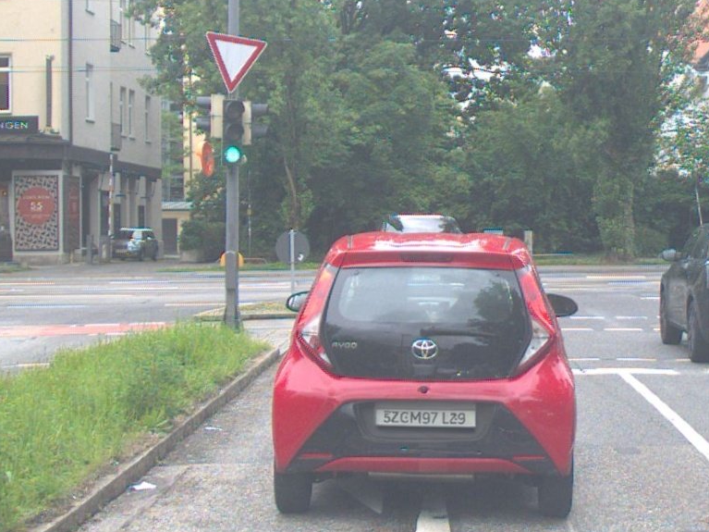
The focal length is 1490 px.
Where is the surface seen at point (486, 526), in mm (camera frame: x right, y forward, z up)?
(663, 7503, -1244)

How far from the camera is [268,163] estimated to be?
189 feet

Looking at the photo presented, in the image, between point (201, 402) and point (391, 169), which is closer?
point (201, 402)

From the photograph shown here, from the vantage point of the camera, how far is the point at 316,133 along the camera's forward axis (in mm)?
51096

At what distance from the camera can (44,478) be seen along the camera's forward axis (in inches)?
308

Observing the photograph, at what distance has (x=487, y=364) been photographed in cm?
748

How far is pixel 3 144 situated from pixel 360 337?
52399mm

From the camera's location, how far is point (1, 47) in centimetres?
5925

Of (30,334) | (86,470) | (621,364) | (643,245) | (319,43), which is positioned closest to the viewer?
(86,470)

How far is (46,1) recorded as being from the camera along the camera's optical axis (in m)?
59.0

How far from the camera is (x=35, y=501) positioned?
24.4 feet

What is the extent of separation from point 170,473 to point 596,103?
4277cm

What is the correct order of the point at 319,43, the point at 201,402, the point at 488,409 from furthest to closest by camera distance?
the point at 319,43 → the point at 201,402 → the point at 488,409

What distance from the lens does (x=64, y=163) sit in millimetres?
59231

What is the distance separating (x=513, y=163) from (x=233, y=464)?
49.8 m

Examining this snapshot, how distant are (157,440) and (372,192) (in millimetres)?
51491

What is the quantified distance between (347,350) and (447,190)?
169ft

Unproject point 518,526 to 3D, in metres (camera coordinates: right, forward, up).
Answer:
(0.83, 7.52, -1.25)

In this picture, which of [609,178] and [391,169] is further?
[391,169]

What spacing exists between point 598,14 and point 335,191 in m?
14.8

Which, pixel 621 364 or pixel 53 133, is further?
pixel 53 133

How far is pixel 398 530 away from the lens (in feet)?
24.5

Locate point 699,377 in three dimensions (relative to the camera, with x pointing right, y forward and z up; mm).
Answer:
(3673, 15714, -1134)
